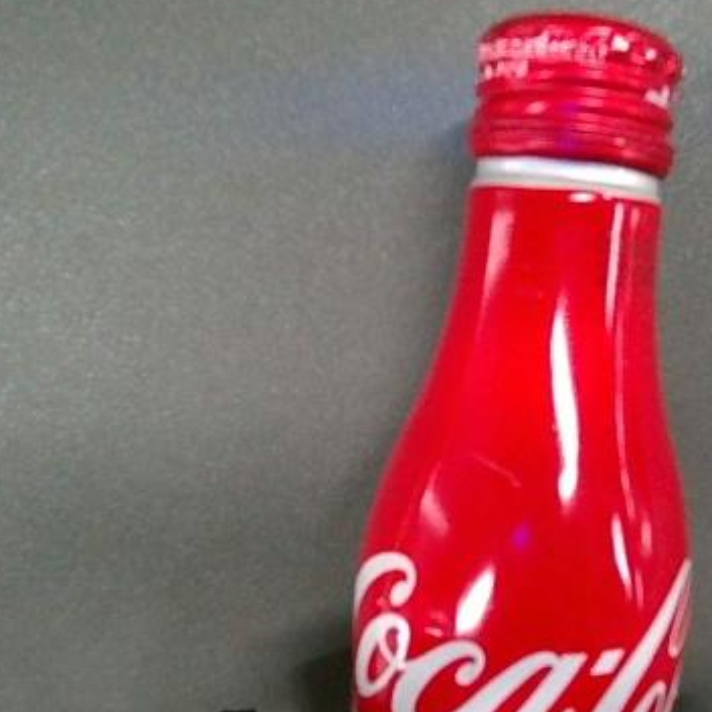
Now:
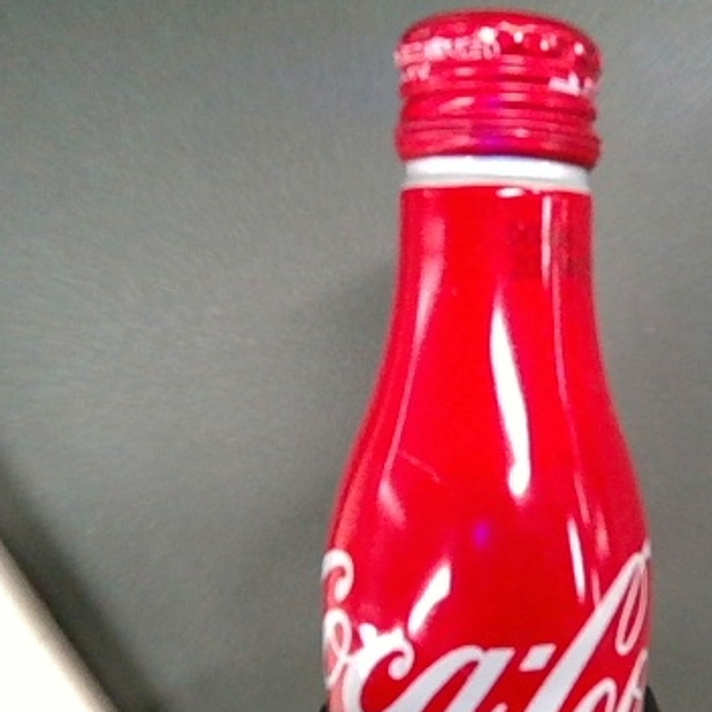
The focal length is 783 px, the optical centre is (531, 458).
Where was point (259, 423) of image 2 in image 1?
[141, 347]
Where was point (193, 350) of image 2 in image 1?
[36, 229]
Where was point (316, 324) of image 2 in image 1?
[228, 194]
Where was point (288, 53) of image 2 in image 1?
out of view
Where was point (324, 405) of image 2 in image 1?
[240, 321]
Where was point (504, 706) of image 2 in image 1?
moved
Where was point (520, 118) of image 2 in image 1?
moved
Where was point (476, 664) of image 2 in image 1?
moved
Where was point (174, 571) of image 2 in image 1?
[17, 566]
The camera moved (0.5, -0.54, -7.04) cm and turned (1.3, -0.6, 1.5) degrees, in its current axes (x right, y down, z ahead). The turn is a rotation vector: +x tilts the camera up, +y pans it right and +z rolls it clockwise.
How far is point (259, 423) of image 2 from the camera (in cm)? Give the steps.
Match in image 1: (141, 347)
Lens distortion: small
Without the rotation = (141, 347) rotated by (-1.3, 0.6, -1.5) degrees = (150, 376)
Shift in x = 150 - 259 = -109 px
Pixels from centre = 150 - 531 = -381 px
Depth = (focal length * move right - pixels from centre * move ahead) / shift = (783 * 0.5 - (-381) * (-7.04)) / (-109) = (391.5 - 2682.24) / (-109) = -2290.74 / (-109) = 21.0 cm
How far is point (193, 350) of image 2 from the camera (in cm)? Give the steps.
Match in image 1: (36, 229)
Lens distortion: small
Without the rotation = (36, 229) rotated by (-1.3, 0.6, -1.5) degrees = (45, 262)
Shift in x = 45 - 193 = -148 px
Pixels from centre = 45 - 531 = -486 px
Depth = (focal length * move right - pixels from centre * move ahead) / shift = (783 * 0.5 - (-486) * (-7.04)) / (-148) = (391.5 - 3421.44) / (-148) = -3029.94 / (-148) = 20.5 cm
